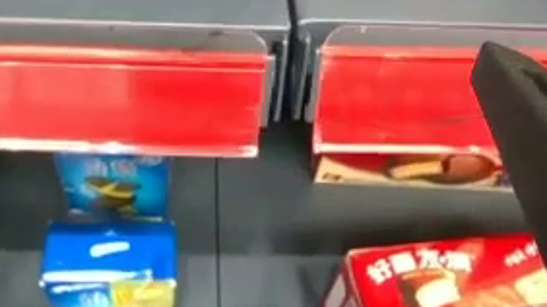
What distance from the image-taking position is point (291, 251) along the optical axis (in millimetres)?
632

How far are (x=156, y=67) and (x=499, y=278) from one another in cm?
38.7

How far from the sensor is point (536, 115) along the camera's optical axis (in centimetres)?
10.7

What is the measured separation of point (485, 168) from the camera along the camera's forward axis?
2.113 ft

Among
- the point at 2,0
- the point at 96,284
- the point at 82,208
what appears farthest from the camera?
the point at 82,208

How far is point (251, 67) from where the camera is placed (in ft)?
0.727

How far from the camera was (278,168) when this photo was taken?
2.207 feet

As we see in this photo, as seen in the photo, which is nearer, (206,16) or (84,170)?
(206,16)

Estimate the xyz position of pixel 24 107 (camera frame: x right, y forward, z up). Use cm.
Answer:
(-9.1, 22.2, 1.6)

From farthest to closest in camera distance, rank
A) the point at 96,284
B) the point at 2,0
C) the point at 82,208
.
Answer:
1. the point at 82,208
2. the point at 96,284
3. the point at 2,0

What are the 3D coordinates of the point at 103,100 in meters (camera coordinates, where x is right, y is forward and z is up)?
(-0.061, 0.223, 0.019)

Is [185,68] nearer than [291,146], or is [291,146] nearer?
[185,68]

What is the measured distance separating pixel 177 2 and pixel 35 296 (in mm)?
430

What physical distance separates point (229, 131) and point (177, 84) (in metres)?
0.028

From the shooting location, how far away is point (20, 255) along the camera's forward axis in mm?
583

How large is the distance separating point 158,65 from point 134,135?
0.032m

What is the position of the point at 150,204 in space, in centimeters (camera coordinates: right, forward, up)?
(-11.4, 58.4, -4.7)

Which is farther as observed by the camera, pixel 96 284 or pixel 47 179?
pixel 47 179

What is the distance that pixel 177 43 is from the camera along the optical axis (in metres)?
0.219

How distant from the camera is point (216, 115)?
233 millimetres

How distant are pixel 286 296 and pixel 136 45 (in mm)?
431

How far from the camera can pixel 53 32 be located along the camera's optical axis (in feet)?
0.698

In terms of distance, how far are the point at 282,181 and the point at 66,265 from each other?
10.29 inches
